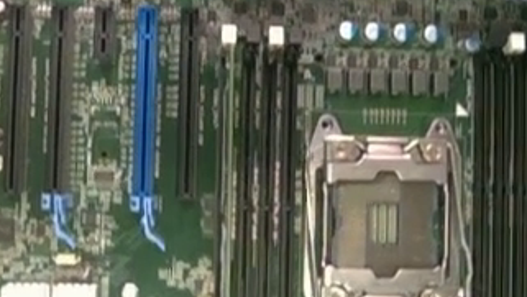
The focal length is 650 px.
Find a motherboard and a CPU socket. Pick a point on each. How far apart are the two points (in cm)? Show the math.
Motherboard: at (243, 143), depth ≈ 31.3 cm
CPU socket: at (383, 214), depth ≈ 31.3 cm
Offset across the image ≈ 7.6 cm
Depth offset = 31.3 − 31.3 = 0.0 cm
Distance = √(offset across the image² + depth offset²) = √(7.6² + 0.0²) = 7.6 cm
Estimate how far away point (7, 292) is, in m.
0.301
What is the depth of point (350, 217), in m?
0.312
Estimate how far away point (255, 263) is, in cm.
31.1
